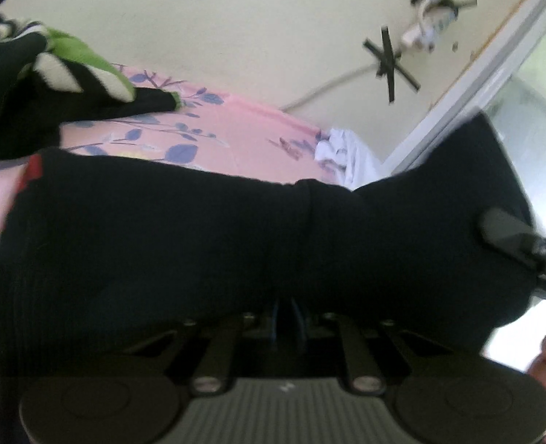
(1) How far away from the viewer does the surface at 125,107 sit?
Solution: 24.6 cm.
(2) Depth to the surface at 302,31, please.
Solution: 38.8 cm.
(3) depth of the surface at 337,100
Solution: 52.5 cm.
